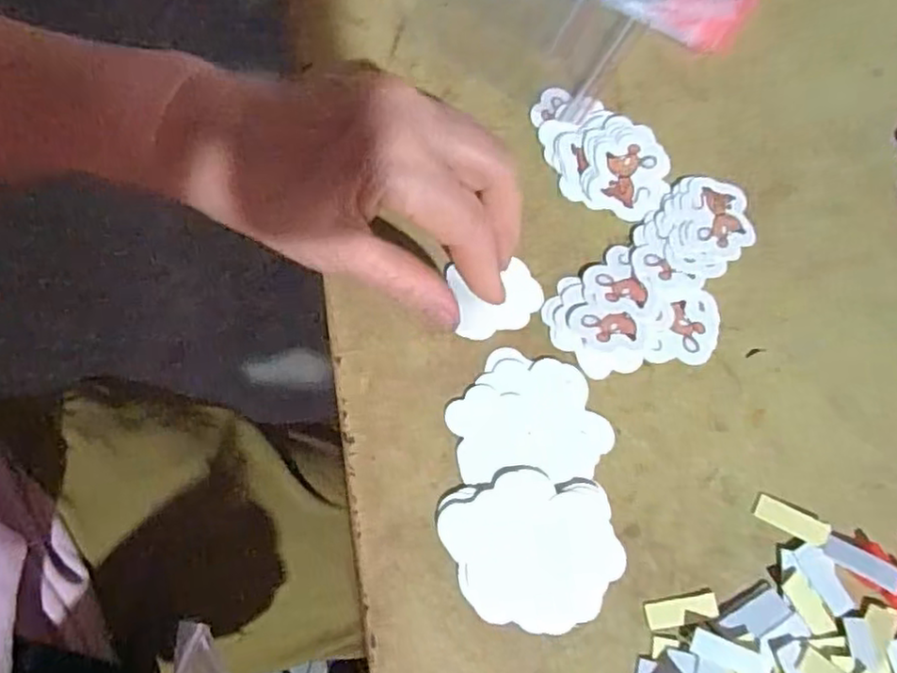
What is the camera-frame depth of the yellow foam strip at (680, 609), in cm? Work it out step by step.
Edges: (645, 619), (718, 605)
True size parallel to the image plane ≈ 2.9 cm
Size in the image = √((718 - 645)² + (619 - 605)²) = 74 px
Focal length ≈ 670 px
Depth = focal length × true size / size in the image = 670 × 2.9 / 74 = 26.3 cm
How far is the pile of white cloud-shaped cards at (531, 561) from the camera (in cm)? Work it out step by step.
Edges: (443, 548), (624, 549)
True size parallel to the image plane ≈ 7.2 cm
Size in the image = √((624 - 443)² + (549 - 548)²) = 181 px
Depth = focal length × true size / size in the image = 670 × 7.2 / 181 = 26.7 cm
